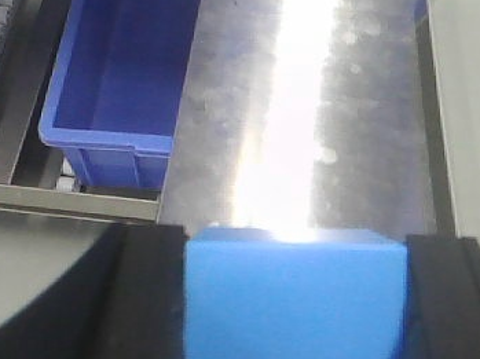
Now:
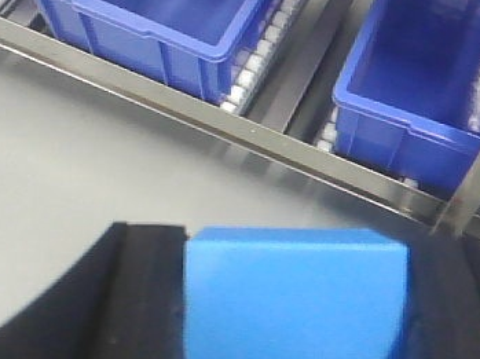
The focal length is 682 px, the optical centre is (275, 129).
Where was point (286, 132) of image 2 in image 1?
[14, 183]
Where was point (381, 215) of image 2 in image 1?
hidden
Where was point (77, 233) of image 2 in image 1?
out of view
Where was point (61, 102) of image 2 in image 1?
out of view
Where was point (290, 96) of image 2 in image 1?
[13, 139]
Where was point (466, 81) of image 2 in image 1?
hidden
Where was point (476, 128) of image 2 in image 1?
hidden
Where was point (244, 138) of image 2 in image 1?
out of view
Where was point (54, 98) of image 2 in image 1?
out of view
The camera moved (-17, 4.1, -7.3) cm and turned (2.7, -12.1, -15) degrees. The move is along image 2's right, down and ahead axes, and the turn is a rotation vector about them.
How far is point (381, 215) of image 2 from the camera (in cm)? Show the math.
In image 1: hidden, so can't triangulate
Estimated depth ≈ 117.4 cm
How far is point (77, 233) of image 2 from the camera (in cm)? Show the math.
In image 1: out of view, so can't triangulate
Estimated depth ≈ 108.3 cm
